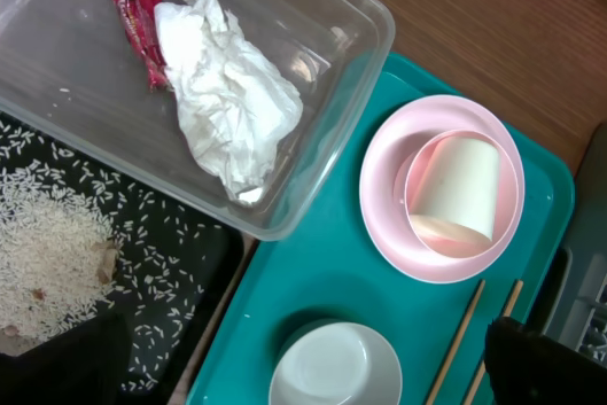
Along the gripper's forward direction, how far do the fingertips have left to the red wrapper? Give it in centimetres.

23.8 cm.

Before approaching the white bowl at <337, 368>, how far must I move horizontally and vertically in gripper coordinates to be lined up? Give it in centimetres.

Right 2.8 cm; down 23.9 cm.

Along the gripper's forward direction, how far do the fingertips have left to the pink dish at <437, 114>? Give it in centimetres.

30.7 cm.

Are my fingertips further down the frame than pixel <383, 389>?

No.

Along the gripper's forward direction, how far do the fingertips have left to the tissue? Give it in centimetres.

22.9 cm.

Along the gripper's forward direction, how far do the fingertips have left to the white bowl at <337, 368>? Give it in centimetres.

18.5 cm.

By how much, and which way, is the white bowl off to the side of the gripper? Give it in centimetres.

Right 2.8 cm.

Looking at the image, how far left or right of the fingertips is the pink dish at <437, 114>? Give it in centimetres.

Right 12.9 cm.

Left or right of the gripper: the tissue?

Left.

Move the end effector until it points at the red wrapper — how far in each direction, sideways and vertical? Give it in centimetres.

Left 12.7 cm; up 7.4 cm.

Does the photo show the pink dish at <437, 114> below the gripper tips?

No.

